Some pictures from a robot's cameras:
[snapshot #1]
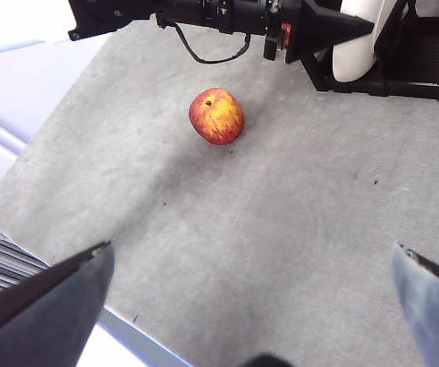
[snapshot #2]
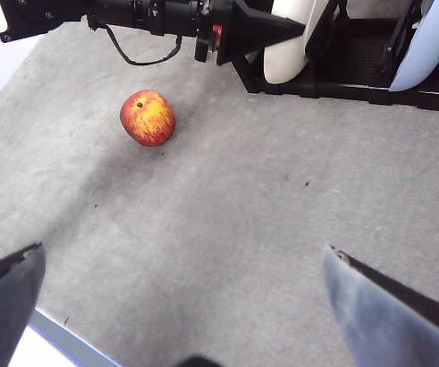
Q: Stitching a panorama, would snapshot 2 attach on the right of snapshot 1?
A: yes
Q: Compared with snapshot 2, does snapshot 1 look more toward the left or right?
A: left
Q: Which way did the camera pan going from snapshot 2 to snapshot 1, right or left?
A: left
